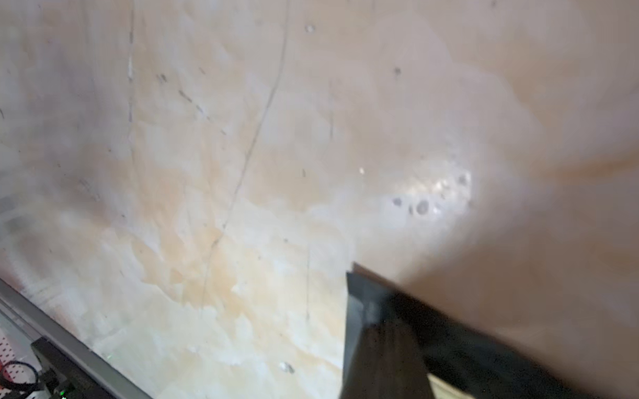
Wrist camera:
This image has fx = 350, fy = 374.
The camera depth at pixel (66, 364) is 367 mm.
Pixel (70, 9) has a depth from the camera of 138 mm.
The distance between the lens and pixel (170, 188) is 147 mm.
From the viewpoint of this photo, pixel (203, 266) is 156 mm away.
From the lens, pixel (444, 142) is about 70 mm away.
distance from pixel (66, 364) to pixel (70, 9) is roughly 326 mm
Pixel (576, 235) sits 61 mm from the camera.
